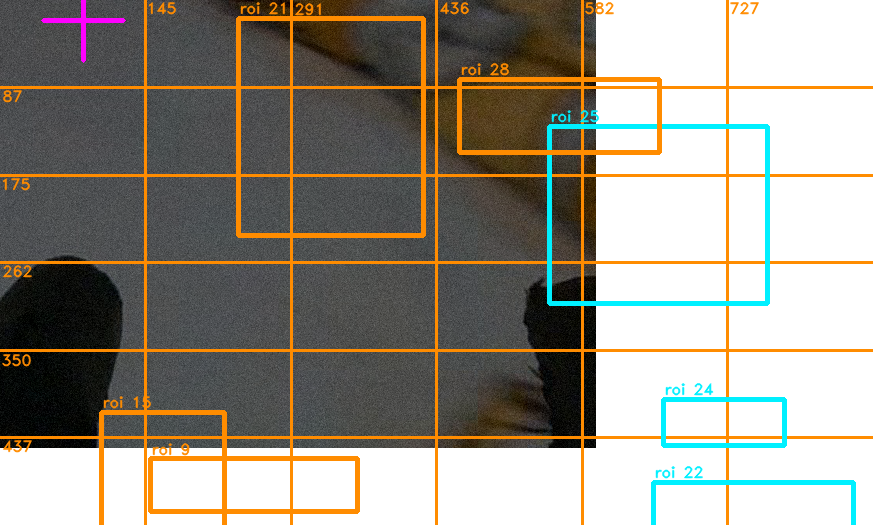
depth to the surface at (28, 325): 0.076 m.
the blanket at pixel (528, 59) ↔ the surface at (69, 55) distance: 0.320 m.
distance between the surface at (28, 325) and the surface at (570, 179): 0.342 m.
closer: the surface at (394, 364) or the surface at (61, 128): The surface at (394, 364).
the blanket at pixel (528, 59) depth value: 0.396 m.
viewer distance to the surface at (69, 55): 0.464 m.
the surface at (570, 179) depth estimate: 0.360 m.
